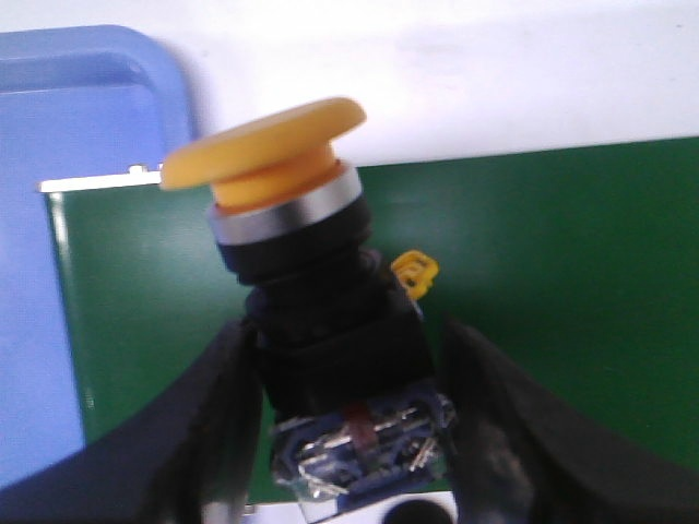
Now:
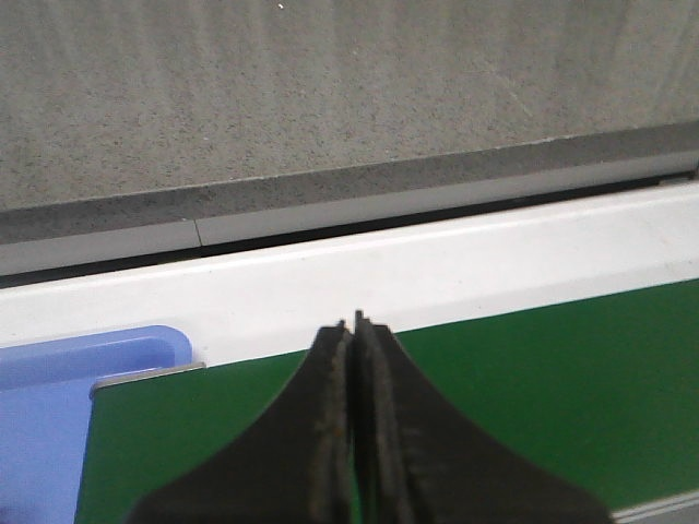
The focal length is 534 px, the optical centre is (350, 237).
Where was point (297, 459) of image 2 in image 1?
on the gripper
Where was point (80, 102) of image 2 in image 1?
out of view
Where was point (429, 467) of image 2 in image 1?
on the gripper
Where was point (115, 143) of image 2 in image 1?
out of view
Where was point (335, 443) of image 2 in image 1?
on the gripper
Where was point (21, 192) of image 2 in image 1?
out of view
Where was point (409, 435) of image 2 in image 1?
on the gripper
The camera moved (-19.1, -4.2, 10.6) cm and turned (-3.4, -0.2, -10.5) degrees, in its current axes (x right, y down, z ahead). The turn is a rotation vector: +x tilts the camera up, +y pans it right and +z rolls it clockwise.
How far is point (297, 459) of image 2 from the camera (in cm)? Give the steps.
Match in image 1: it moves with the camera, so can't triangulate
Depth ≈ 6.7 cm
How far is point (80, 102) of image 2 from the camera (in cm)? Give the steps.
Match in image 1: out of view, so can't triangulate
Depth ≈ 49.5 cm
